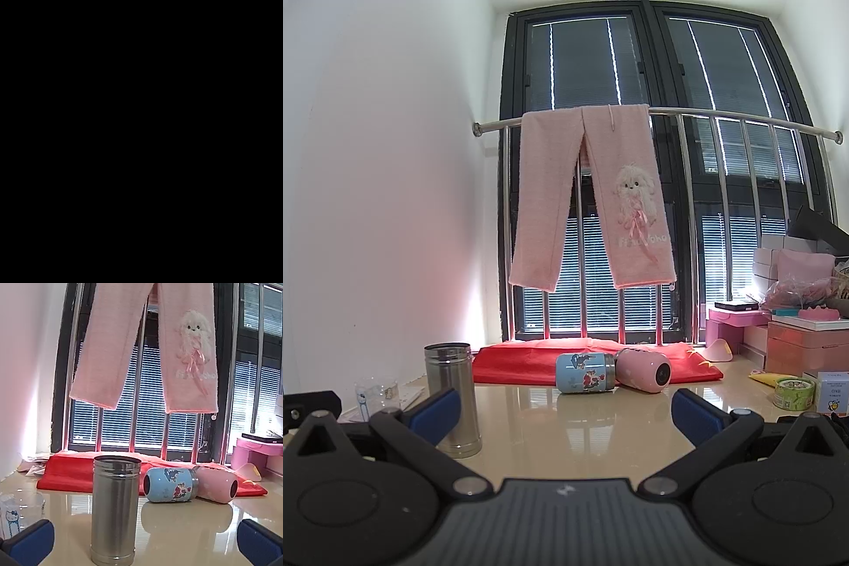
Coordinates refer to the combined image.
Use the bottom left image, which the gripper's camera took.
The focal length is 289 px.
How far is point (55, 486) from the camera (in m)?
0.723
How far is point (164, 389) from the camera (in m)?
1.070
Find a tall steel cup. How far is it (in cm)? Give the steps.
Location: (115, 512)
Edge pixels: (92, 510), (137, 513)
Size in the image = sqrt((137 - 92)^2 + (513 - 510)^2) = 45 px
Physical size: about 6.1 cm
Distance = focal length * physical size / size in the image = 289 * 6.1 / 45 = 39.2 cm
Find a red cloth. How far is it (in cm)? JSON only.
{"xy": [71, 475], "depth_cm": 80.9}
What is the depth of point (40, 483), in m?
0.715
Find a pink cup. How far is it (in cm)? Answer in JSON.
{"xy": [216, 485], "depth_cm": 69.9}
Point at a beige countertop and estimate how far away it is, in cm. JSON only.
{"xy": [186, 540], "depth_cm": 48.6}
